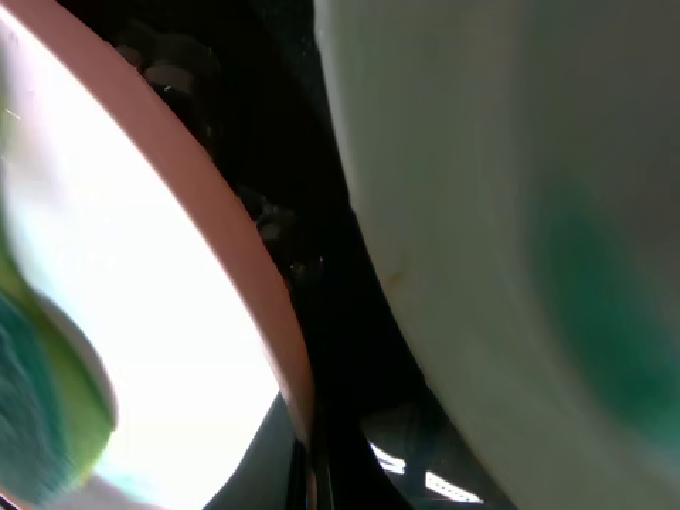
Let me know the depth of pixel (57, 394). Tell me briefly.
The picture puts pixel (57, 394) at a depth of 12.3 cm.
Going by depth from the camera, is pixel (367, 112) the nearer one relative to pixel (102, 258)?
Yes.
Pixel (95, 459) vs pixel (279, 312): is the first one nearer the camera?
No.
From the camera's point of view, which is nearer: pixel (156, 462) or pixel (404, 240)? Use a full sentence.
For pixel (156, 462) versus pixel (404, 240), closer to the camera is pixel (404, 240).
